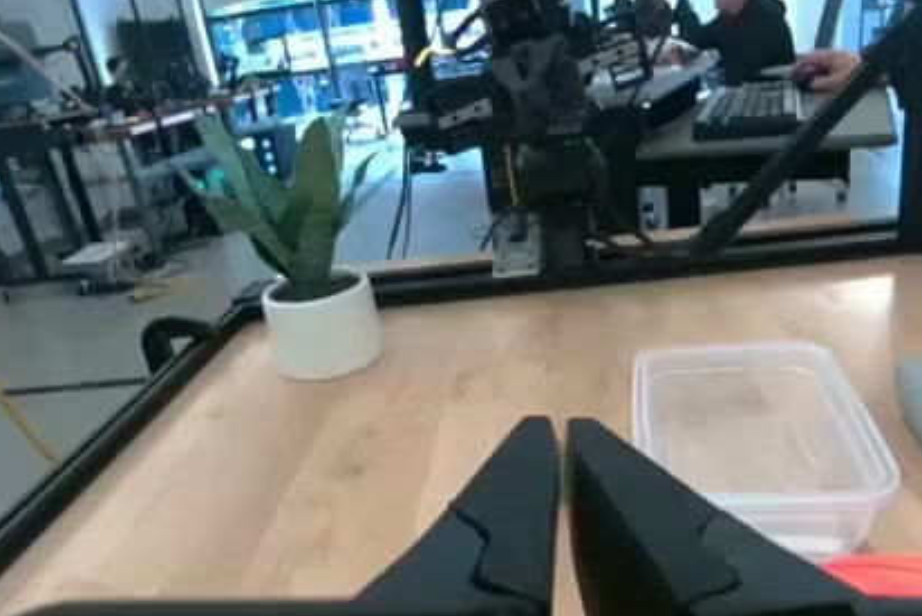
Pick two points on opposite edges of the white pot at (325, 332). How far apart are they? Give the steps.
Actual size: about 9.4 cm
Opposite edges: (269, 337), (376, 312)
Size in pixels = sqrt((376 - 269)^2 + (337 - 312)^2) = 110 px
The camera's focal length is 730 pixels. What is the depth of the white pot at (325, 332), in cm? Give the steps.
Depth = focal length * actual size / size in pixels = 730 * 9.4 / 110 = 62.4 cm
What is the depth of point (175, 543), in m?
0.441
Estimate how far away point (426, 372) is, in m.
0.617
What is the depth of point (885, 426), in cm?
45.6
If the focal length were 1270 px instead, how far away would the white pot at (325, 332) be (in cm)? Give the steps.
Depth = focal length * actual size / size in pixels = 1270 * 9.4 / 110 = 108.5 cm
